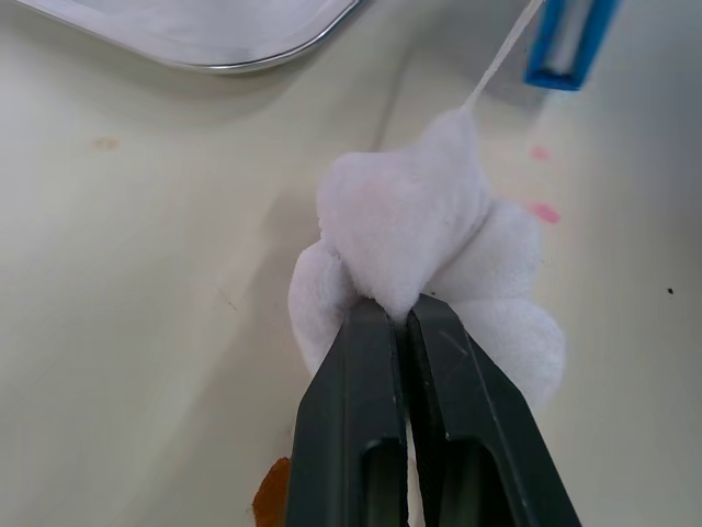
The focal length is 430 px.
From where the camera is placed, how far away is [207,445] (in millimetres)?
116

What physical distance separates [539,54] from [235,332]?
5.94 inches

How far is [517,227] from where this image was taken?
3.93 inches

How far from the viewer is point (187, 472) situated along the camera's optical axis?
113mm

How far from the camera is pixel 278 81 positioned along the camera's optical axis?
0.625 ft

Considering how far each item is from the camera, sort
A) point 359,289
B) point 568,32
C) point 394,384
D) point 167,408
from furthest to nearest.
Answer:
1. point 568,32
2. point 167,408
3. point 359,289
4. point 394,384

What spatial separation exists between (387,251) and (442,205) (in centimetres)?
1.7

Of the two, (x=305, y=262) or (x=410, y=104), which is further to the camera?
(x=410, y=104)

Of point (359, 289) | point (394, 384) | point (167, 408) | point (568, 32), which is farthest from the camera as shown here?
point (568, 32)

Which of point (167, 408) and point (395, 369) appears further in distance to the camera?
point (167, 408)

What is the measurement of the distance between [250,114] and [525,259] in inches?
5.16

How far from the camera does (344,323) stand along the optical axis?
7.7 centimetres

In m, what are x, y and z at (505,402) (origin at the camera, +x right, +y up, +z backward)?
(0.022, -0.020, -0.063)

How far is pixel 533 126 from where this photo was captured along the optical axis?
0.177 m

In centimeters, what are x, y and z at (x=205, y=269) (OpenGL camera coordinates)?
(-4.9, -0.2, -14.4)

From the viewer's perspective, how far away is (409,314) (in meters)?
0.083

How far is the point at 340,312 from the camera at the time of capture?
0.095 m

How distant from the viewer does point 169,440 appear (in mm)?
117

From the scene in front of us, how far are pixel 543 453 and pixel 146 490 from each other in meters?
0.101

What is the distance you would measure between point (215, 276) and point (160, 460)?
0.185ft

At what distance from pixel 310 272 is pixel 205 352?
0.173 ft

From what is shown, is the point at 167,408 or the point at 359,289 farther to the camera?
the point at 167,408

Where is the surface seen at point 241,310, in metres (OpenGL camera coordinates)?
(-0.035, -0.015, -0.136)
